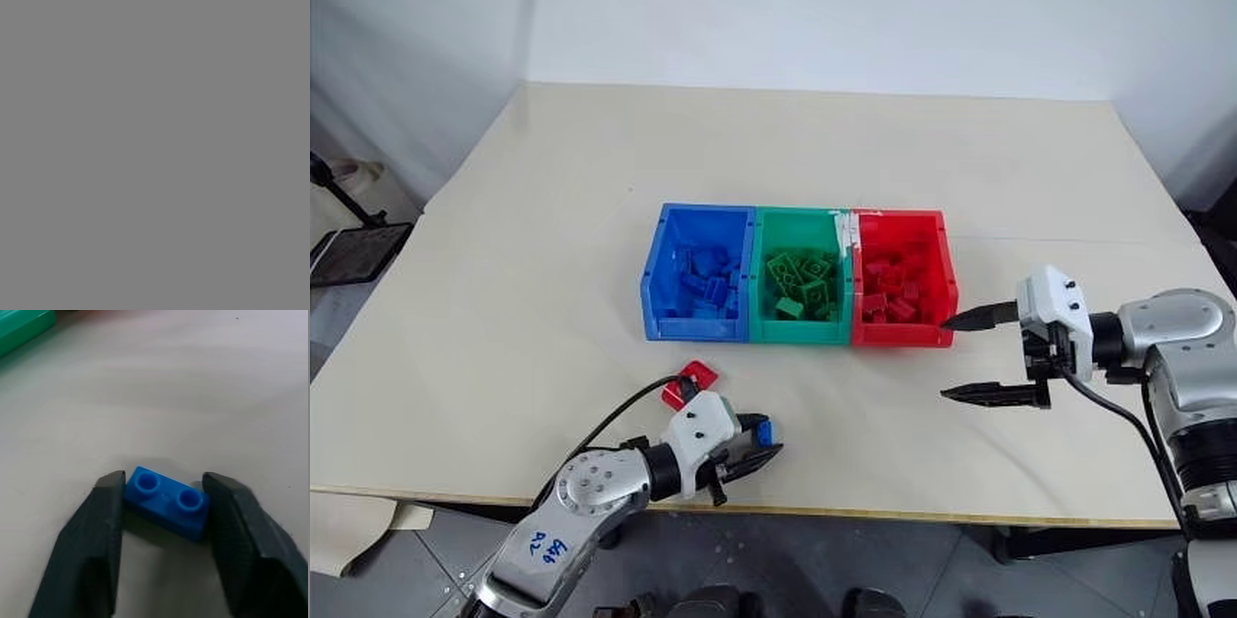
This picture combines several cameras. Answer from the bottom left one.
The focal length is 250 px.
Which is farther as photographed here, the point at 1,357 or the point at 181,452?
the point at 1,357

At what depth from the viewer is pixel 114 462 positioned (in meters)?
0.108

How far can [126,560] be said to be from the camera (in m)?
0.086

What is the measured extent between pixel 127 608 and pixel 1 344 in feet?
0.554

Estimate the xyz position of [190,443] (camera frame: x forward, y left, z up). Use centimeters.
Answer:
(11.3, -1.6, 0.9)

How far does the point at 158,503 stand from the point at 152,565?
0.87 inches

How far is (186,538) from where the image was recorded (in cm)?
8.8

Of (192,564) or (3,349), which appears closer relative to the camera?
(192,564)

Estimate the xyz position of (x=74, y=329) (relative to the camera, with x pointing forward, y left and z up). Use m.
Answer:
(0.187, 0.060, 0.101)

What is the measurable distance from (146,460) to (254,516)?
5.0 centimetres

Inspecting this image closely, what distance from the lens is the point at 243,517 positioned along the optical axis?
0.239ft

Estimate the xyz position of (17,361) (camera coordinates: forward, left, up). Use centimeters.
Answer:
(16.5, 9.1, 6.9)

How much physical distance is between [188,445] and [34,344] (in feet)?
0.463

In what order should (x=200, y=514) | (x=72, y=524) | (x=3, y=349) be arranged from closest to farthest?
(x=72, y=524)
(x=200, y=514)
(x=3, y=349)

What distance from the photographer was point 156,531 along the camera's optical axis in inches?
3.55

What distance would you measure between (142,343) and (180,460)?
106mm

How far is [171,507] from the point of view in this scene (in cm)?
9.4

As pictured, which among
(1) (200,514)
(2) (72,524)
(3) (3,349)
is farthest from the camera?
(3) (3,349)

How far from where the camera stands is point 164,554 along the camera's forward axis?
0.087 m

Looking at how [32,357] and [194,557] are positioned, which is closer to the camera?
[194,557]

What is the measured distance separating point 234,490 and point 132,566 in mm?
43

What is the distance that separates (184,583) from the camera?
0.272ft

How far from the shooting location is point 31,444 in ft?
0.403
